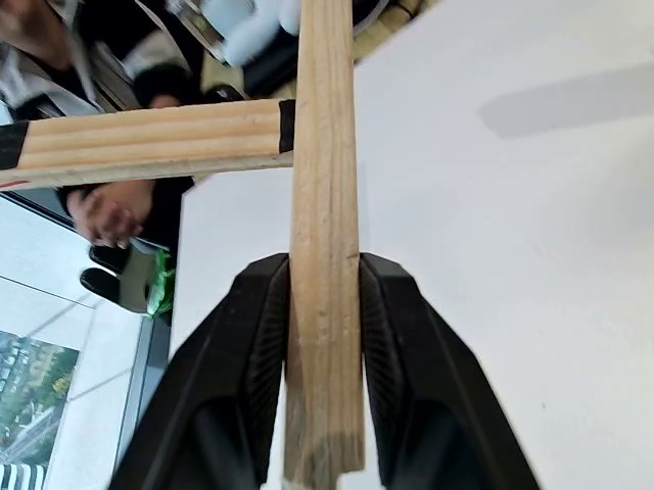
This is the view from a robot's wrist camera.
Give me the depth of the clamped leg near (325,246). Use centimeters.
Around 9.3 centimeters.
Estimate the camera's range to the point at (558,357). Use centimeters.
Around 14.5 centimeters.
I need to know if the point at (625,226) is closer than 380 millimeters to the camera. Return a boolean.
True
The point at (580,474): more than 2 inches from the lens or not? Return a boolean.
True
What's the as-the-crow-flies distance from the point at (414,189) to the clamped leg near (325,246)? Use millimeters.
Around 165 millimeters.
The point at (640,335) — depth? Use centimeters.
Around 13.3 centimeters.
